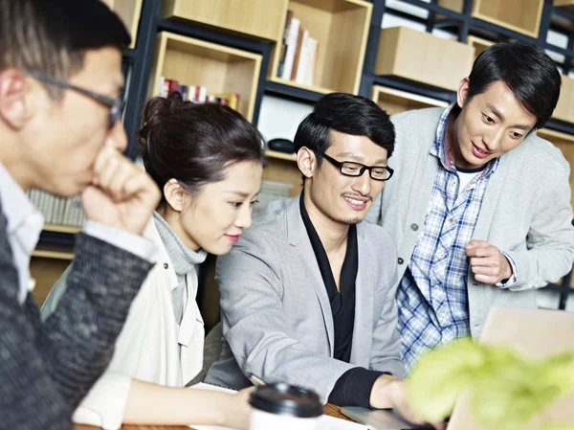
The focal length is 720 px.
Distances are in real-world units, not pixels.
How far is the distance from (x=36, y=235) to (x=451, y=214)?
1.66 meters

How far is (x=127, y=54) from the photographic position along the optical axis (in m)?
3.45

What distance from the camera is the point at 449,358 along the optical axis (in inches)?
23.0

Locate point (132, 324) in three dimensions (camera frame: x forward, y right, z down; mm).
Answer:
(1504, -322, 227)

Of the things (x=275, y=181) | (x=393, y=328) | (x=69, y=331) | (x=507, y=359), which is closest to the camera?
(x=507, y=359)

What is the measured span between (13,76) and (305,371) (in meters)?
0.89

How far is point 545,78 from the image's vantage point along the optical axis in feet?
7.41

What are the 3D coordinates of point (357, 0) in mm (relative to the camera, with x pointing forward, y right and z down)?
(4035, 393, -1198)

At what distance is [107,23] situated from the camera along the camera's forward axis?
3.33 feet

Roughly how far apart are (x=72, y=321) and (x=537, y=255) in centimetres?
182

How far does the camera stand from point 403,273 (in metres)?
2.34

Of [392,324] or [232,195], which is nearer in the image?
[232,195]

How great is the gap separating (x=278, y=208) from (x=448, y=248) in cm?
63

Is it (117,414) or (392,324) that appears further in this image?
(392,324)

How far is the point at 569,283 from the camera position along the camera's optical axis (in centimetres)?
511

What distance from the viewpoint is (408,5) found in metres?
4.70

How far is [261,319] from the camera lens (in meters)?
1.74

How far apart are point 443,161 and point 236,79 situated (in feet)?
5.92

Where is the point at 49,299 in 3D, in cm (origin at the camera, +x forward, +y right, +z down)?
(163, -54, 19)

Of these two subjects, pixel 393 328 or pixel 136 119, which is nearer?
pixel 393 328

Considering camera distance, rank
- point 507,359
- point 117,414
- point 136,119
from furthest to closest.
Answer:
point 136,119 > point 117,414 > point 507,359

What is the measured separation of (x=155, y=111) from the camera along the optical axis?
1.86 metres

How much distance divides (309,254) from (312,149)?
1.19 ft
